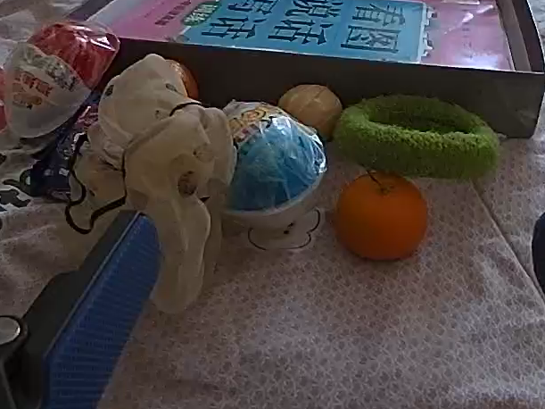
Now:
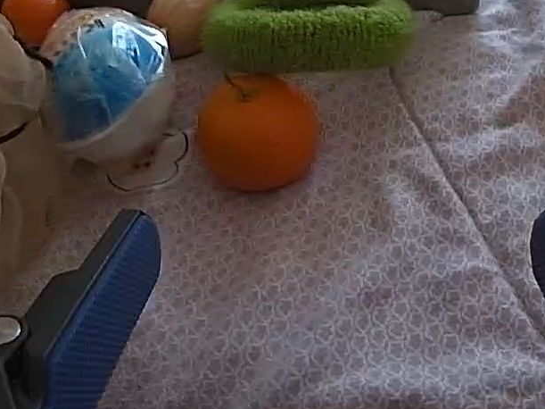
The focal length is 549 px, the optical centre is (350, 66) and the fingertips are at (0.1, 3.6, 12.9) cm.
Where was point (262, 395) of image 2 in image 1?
[409, 399]
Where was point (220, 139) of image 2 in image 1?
[361, 221]
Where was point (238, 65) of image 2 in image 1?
[375, 165]
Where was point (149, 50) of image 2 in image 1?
[315, 148]
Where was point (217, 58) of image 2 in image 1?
[350, 156]
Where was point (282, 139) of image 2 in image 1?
[406, 225]
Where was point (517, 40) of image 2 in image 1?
out of view
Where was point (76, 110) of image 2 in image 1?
[256, 187]
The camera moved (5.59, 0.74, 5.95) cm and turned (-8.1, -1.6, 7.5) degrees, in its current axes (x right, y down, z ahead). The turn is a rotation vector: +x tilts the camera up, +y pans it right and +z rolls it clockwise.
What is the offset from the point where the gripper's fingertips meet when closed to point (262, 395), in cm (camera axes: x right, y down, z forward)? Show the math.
In image 1: (409, 399)
Lens distortion: too large to triangulate
Depth ≈ 11.0 cm
Right of the camera ≈ -2.0 cm
Down from the camera ≈ 7.6 cm
From the fingertips = (right, down, depth) - fingertips = (-2.0, 7.6, 11.0) - (0.1, 3.6, 12.9) = (-2.1, 4.0, -1.9) cm
Is that point where the fingertips would close? no
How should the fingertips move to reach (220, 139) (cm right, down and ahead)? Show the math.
In image 1: (361, 221)
Lens distortion: small
With the camera's turn undone = (361, 221) rotated by (8.1, 1.6, -7.5) degrees = (390, 137)
Disparity in x = 390 - 220 = 170 px
Pixels from centre = 390 - 350 = 40 px
Depth = (focal length × move right - pixels from centre × move ahead) / disparity = (549 × 5.59 - 40 × 5.95) / 170 = (3068.91 - 238) / 170 = 2830.91 / 170 = 16.7 cm
Right of the camera = (x - centre x) × depth / focal length = (220 - 350) × 16.7 / 549 = -4.0 cm
Down from the camera = (y - centre y) × depth / focal length = (139 - 66) × 16.7 / 549 = 2.2 cm
From the fingertips = (right, down, depth) - fingertips = (-4.0, 2.2, 16.7) - (0.1, 3.6, 12.9) = (-4.1, -1.4, 3.8) cm
Is that point where the fingertips would close? no
